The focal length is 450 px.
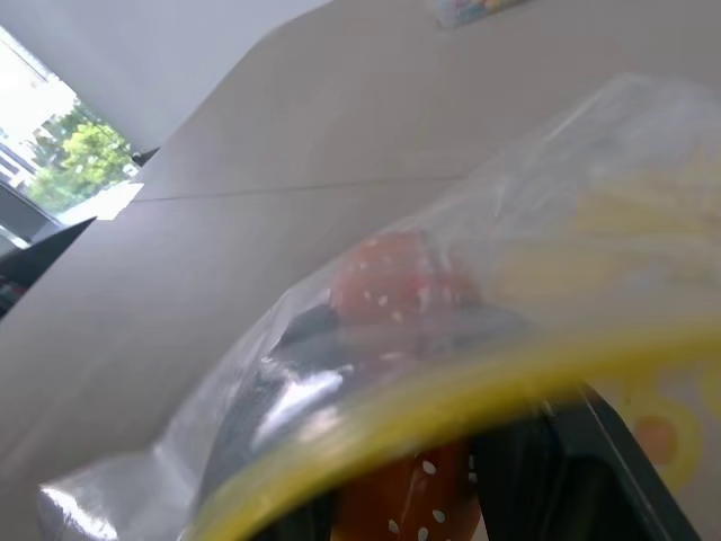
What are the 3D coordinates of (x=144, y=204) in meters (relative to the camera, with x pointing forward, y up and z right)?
(0.485, 0.073, -0.232)

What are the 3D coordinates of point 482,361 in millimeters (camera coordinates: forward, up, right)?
(87, -18, 25)

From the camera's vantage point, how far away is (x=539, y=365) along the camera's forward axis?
0.094 metres

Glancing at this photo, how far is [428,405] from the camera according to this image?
0.246 feet

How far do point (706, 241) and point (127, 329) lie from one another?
32.1 cm

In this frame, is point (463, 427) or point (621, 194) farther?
point (621, 194)

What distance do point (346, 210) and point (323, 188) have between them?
0.129 feet

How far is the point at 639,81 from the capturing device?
19.3cm

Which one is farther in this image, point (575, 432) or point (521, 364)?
point (521, 364)

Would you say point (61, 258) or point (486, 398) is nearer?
point (486, 398)

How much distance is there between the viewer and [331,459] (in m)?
0.072

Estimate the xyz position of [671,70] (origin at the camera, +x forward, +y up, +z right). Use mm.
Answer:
(188, 87, 138)

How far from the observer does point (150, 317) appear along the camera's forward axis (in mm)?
300

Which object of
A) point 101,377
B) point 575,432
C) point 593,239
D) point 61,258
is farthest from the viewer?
point 61,258

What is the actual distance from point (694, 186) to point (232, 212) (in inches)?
11.14

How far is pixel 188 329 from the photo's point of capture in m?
0.260

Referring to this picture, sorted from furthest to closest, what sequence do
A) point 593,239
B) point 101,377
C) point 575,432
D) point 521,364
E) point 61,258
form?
point 61,258, point 101,377, point 593,239, point 521,364, point 575,432

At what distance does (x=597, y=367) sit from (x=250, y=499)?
0.085 meters

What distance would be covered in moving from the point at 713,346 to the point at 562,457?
0.075 m

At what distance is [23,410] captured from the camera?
311 millimetres

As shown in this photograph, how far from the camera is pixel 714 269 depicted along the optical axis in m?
0.115

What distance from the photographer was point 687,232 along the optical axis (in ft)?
0.409
